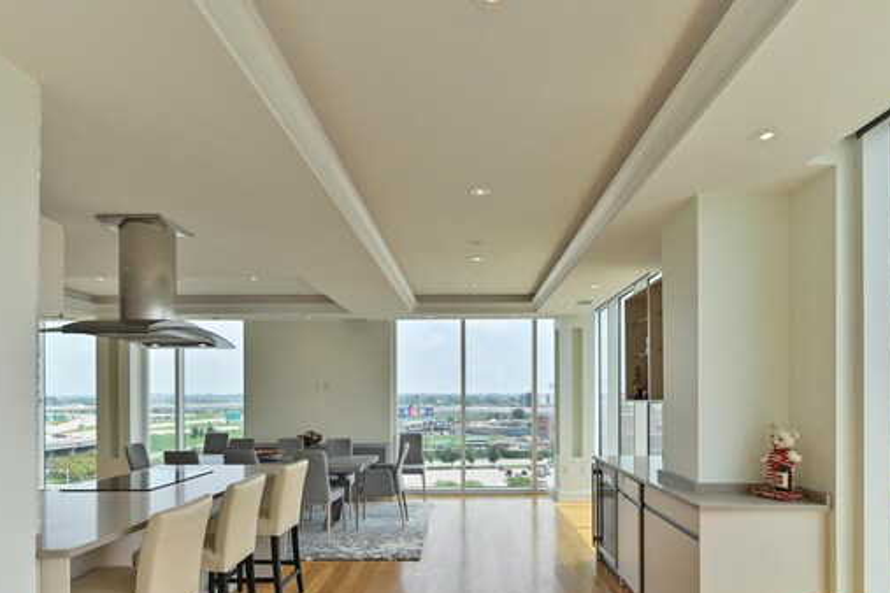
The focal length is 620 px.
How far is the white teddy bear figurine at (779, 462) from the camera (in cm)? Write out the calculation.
Opposite edges: (774, 423), (774, 499)
True size ~ 38.8 cm
Size in pixels = 499 - 423 = 76 px
Depth = focal length * true size / size in pixels = 620 * 38.8 / 76 = 316.5 cm
